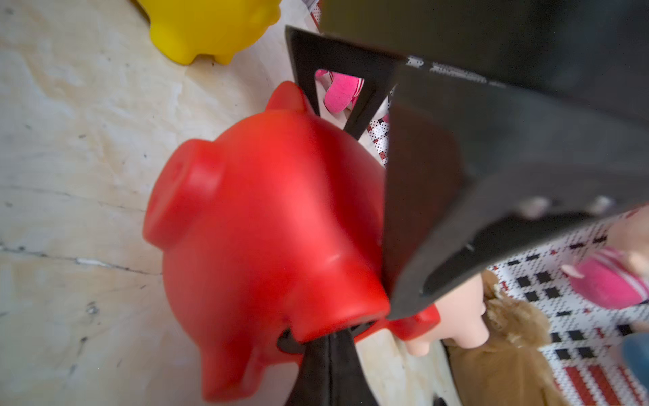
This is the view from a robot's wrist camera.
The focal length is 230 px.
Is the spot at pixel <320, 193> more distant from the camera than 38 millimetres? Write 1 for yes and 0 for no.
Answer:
1
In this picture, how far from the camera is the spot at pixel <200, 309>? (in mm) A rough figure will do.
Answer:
~71 millimetres.
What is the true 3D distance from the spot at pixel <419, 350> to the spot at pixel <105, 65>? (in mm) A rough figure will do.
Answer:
~300 millimetres.
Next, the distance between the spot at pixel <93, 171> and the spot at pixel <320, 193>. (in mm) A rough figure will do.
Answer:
~108 millimetres.
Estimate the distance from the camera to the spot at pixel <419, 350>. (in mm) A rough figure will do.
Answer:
~210 millimetres.
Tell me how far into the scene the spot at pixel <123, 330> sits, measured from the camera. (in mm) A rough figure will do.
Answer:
~87 millimetres.
